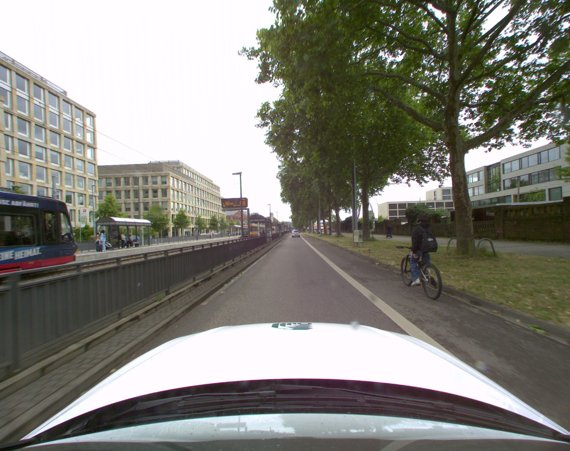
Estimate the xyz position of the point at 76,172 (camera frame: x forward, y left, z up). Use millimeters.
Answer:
(53502, 44861, 11096)

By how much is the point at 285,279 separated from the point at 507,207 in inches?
763

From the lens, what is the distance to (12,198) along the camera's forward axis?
30.9 ft

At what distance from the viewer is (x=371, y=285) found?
6386 mm

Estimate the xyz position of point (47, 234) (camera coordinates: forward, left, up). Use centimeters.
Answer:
(1057, 1007, -40)

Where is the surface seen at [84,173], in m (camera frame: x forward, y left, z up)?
(55.69, 44.92, 11.35)

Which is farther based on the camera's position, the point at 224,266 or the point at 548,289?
the point at 224,266

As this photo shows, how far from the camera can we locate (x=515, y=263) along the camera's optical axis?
789 centimetres

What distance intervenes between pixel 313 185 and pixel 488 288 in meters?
27.7

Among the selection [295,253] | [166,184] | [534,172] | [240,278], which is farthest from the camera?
[166,184]

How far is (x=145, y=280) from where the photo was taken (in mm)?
4524

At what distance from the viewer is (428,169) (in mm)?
22255

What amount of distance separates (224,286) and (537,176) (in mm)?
71210

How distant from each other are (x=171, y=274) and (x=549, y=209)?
21.0 m

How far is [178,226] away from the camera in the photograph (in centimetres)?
6408

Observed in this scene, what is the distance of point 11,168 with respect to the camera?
41722 mm

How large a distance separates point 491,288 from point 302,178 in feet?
98.9

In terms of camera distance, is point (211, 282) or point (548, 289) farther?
point (211, 282)

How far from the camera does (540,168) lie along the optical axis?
4854cm

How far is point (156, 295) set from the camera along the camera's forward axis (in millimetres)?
4859

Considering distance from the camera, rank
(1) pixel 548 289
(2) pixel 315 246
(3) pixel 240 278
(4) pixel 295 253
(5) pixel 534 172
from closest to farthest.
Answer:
(1) pixel 548 289, (3) pixel 240 278, (4) pixel 295 253, (2) pixel 315 246, (5) pixel 534 172

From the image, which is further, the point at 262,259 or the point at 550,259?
the point at 262,259

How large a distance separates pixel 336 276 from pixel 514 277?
4.50 metres
